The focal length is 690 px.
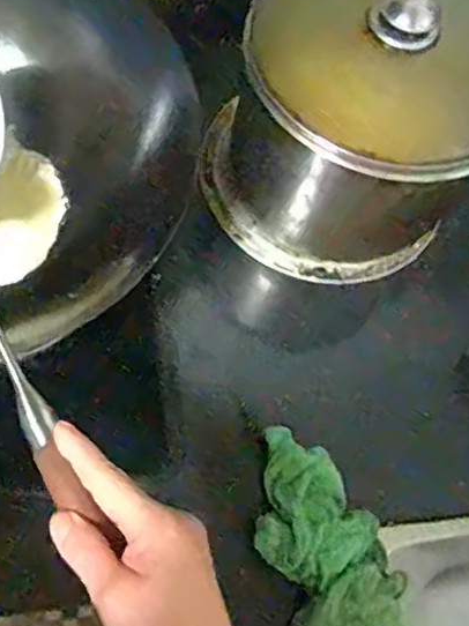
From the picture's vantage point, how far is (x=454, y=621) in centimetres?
74.7

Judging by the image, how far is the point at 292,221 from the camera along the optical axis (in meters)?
0.67

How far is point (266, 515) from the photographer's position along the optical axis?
22.04 inches

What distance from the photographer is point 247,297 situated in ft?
2.77

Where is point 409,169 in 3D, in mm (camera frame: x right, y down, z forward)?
(124, -103, 537)

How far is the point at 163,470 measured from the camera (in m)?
0.57

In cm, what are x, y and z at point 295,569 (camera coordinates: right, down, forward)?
(4.5, 19.8, 53.4)

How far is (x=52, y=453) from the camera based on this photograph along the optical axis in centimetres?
37.2

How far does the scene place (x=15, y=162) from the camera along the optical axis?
22.79 inches

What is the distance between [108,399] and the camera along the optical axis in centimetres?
58.5

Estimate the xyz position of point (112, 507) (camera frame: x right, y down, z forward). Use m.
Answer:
(-0.064, 0.102, 0.352)

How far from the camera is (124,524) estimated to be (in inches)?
13.70

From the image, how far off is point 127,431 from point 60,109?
0.29 meters

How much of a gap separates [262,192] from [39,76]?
0.23 meters
